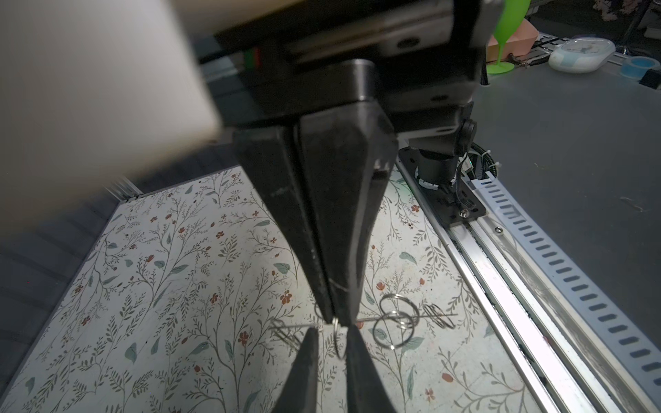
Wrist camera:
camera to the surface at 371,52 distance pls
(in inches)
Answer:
2.5
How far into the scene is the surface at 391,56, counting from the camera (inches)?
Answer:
2.5
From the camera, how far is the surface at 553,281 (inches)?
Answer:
11.3
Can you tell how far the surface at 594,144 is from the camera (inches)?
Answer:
15.7
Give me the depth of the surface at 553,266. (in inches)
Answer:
11.7
